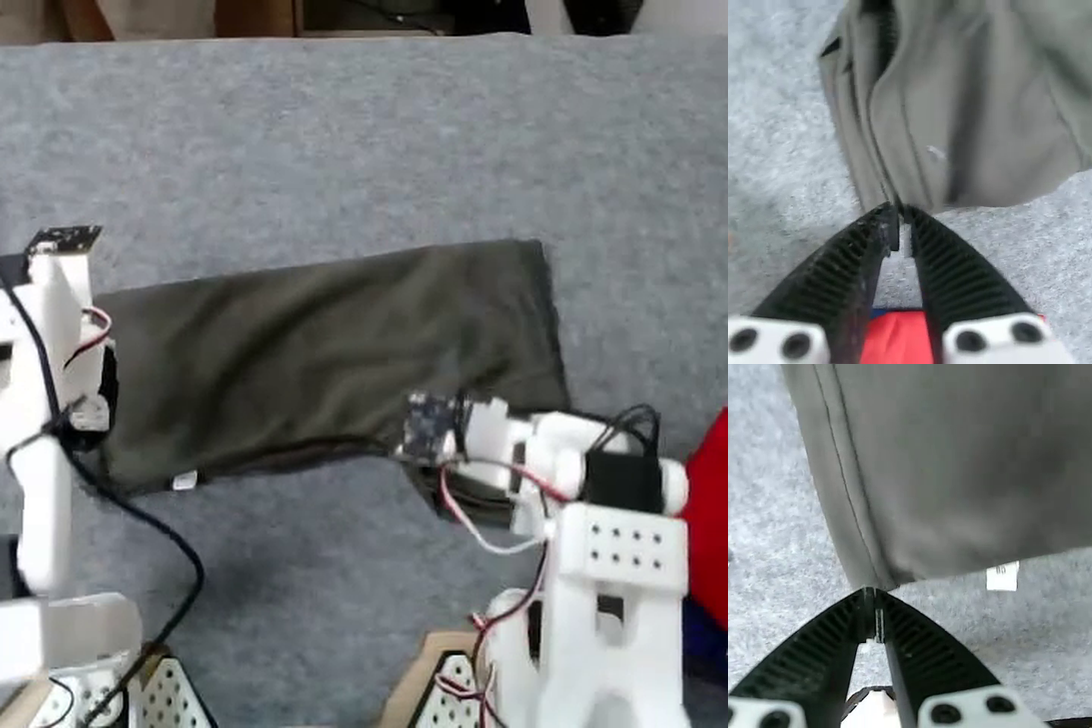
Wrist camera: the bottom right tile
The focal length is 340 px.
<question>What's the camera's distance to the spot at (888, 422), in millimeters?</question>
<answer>137</answer>
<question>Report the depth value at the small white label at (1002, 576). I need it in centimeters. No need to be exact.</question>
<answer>19</answer>
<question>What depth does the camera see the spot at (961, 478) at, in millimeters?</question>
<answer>155</answer>
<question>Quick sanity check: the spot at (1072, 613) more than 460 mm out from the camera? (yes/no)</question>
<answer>No.</answer>
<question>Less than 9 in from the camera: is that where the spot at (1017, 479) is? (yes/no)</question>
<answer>Yes.</answer>
